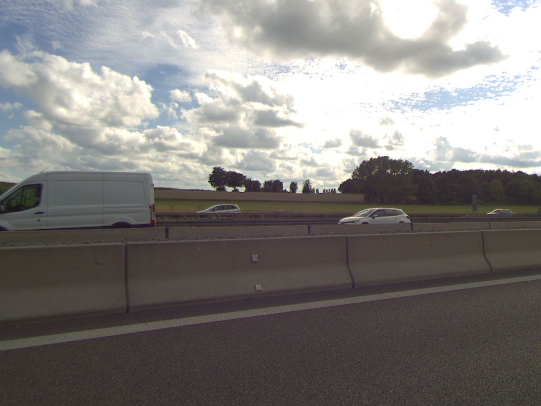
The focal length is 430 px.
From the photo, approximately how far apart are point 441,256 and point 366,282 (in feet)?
6.70

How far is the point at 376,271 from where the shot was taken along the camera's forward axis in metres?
7.35

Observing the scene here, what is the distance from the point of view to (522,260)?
923cm

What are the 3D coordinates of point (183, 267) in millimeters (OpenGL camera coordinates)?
(-1189, -841, -6077)

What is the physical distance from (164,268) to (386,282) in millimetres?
3647

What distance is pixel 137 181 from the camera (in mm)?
14352

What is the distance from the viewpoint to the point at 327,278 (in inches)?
274

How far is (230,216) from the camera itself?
91.9 feet

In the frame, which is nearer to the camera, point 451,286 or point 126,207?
point 451,286

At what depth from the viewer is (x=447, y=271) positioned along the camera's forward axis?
8163mm

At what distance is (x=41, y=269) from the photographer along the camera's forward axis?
17.5 feet

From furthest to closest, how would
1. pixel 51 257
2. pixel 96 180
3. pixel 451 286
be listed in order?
1. pixel 96 180
2. pixel 451 286
3. pixel 51 257

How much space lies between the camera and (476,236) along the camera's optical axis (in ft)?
28.8

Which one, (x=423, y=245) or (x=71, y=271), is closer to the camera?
(x=71, y=271)

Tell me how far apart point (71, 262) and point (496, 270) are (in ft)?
25.1

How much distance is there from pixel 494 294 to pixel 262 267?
359 cm

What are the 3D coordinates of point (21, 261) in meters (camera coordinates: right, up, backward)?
(-2.87, -0.65, -5.29)

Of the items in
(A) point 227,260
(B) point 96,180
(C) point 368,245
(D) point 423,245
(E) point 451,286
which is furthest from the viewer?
(B) point 96,180

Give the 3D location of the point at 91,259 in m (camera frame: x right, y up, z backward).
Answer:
(-2.20, -0.67, -5.58)

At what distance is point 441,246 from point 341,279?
252 centimetres

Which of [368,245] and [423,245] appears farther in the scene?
[423,245]

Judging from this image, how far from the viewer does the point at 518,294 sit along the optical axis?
6518 mm

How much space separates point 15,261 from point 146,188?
30.7ft
